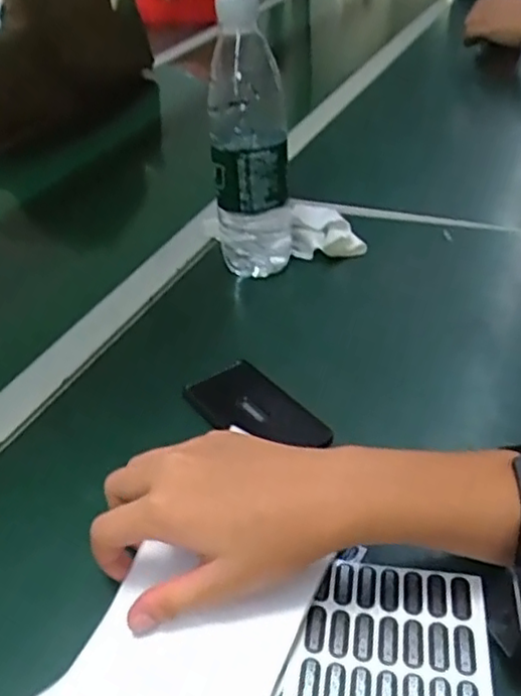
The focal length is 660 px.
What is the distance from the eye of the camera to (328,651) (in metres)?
0.309

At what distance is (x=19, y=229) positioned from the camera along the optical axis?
1080 mm

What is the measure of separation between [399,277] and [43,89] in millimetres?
799

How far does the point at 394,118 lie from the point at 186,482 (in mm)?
1013

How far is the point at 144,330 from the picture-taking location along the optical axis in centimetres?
54.6

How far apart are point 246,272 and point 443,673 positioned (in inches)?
15.99

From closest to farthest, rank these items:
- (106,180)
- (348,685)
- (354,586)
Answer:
(348,685)
(354,586)
(106,180)

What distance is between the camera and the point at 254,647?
0.307 m

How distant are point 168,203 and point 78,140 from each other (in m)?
0.235

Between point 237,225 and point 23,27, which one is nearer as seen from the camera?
point 237,225

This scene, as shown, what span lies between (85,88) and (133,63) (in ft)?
0.409

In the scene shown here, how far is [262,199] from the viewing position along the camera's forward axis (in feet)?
1.859

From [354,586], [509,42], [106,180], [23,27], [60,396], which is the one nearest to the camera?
[354,586]

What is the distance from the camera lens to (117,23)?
1.188 metres

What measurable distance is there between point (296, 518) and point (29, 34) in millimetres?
1015

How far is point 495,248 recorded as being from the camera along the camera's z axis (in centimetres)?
62.9

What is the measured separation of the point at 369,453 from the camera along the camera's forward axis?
32.0 cm

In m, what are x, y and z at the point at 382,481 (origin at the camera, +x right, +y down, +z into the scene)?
(0.057, 0.062, 0.308)

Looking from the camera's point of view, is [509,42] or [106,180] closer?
[509,42]

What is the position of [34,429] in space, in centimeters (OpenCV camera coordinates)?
(-16.3, 5.9, 47.1)

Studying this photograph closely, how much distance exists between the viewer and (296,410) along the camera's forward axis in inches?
17.44

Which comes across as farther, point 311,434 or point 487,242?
point 487,242

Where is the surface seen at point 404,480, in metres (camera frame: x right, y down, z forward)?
(0.067, 0.062, 0.309)
